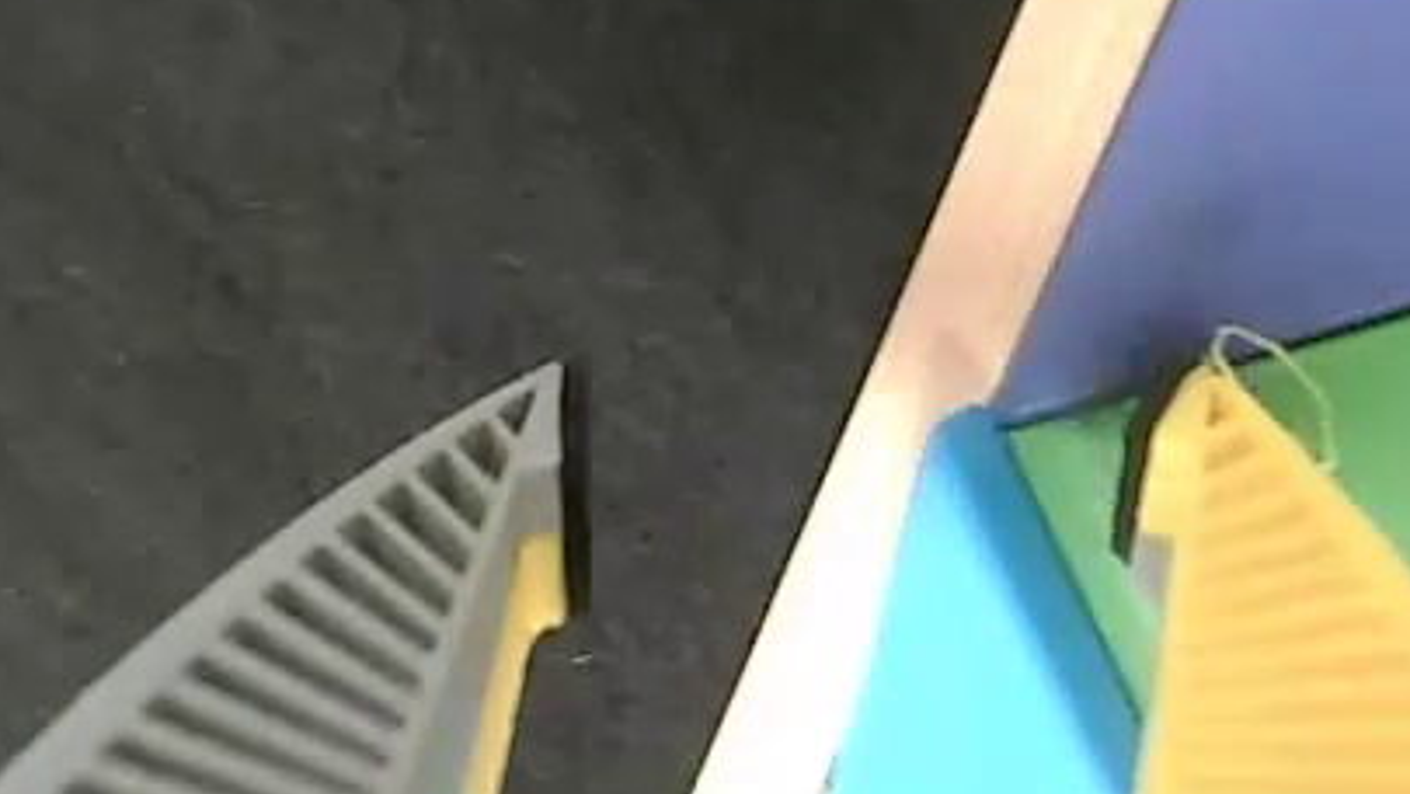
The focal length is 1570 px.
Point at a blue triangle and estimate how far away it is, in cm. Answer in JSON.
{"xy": [993, 729], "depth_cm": 15.5}
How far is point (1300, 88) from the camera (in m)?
0.14
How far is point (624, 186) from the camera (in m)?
0.17
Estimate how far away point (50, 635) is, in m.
0.21
